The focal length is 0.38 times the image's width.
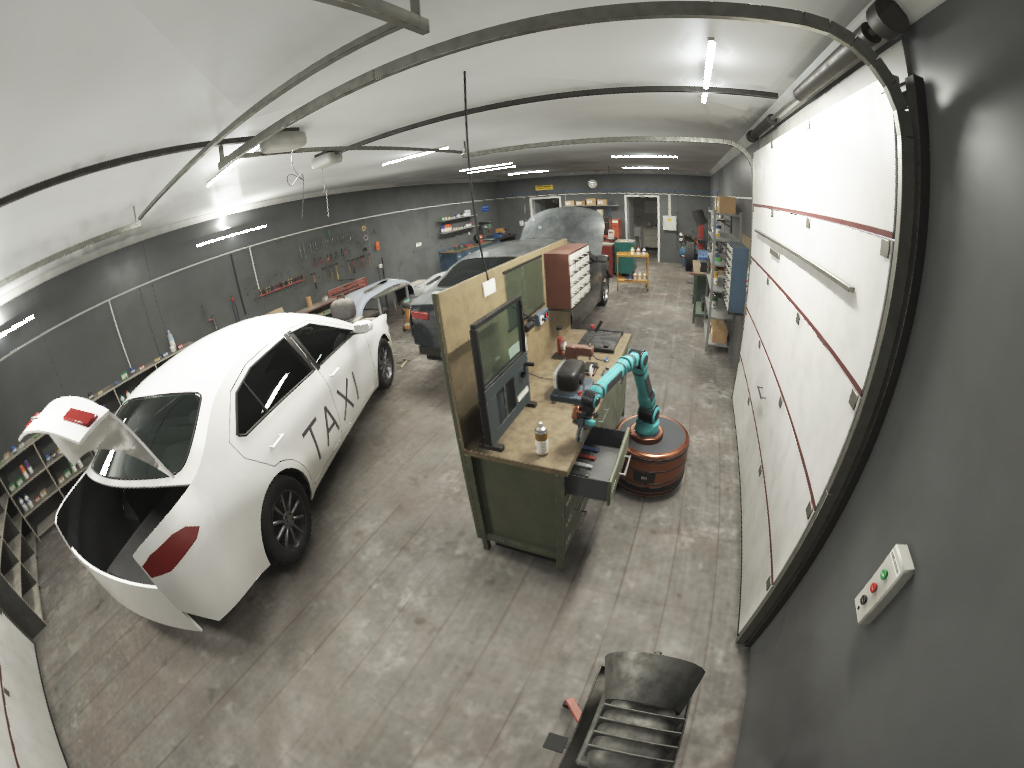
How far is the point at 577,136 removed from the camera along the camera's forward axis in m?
4.044

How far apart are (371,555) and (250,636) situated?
43.30 inches

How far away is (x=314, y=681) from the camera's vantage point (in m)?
1.586

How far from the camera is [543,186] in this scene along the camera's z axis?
11749 mm

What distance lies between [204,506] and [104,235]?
8.567 feet

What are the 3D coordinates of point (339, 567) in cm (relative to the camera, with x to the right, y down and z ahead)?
(-123.2, 131.0, 239.1)

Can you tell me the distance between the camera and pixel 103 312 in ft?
10.176

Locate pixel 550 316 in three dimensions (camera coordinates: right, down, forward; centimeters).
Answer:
(31.3, -54.9, 313.5)

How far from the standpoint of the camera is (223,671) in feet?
4.940

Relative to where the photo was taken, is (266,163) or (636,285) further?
(636,285)

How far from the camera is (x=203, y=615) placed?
144.1 cm

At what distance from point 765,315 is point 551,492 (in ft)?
6.914

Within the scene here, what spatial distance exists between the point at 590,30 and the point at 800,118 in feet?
4.585

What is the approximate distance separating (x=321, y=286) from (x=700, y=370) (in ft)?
22.025

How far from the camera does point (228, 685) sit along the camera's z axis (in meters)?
1.428

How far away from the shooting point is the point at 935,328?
23.20 inches

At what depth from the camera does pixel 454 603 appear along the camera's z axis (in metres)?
2.136

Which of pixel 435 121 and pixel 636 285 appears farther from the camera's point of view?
pixel 636 285

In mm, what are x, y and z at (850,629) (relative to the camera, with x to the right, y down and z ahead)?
(1066, 773, 720)

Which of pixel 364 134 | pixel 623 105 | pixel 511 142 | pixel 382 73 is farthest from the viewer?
pixel 511 142

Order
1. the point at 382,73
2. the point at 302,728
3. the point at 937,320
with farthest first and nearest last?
1. the point at 302,728
2. the point at 382,73
3. the point at 937,320

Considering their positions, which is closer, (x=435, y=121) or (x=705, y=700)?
(x=705, y=700)

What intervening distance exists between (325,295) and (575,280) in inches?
229.02
